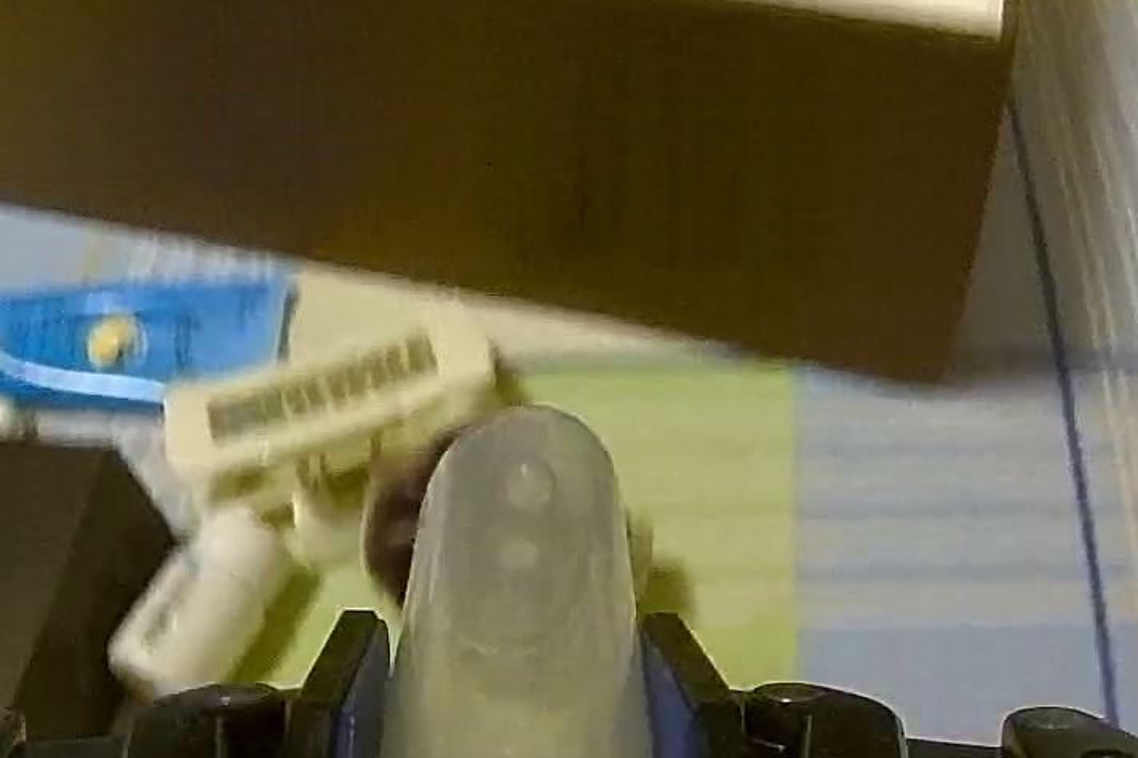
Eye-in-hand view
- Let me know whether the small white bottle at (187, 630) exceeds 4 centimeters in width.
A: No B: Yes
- A
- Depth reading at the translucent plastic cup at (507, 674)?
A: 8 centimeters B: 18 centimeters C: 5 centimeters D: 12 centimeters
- D
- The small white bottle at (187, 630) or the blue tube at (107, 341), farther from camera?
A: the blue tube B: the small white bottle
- A
